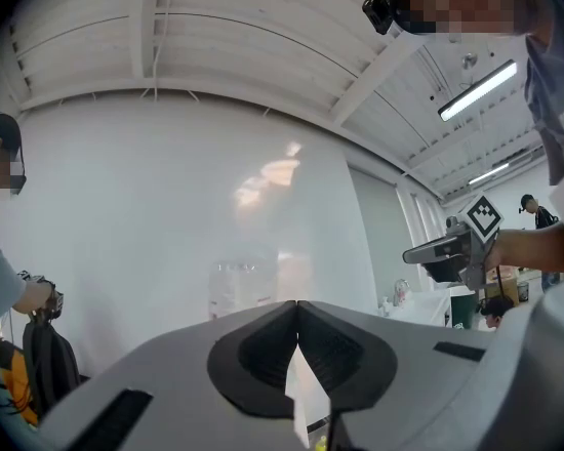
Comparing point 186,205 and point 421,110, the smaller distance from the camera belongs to point 186,205.
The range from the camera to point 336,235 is 1.2 metres.
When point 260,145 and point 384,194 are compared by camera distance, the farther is point 384,194.
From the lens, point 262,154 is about 1.2 metres away.
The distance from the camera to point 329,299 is 1.0 metres.
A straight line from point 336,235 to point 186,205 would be 1.1 metres long.
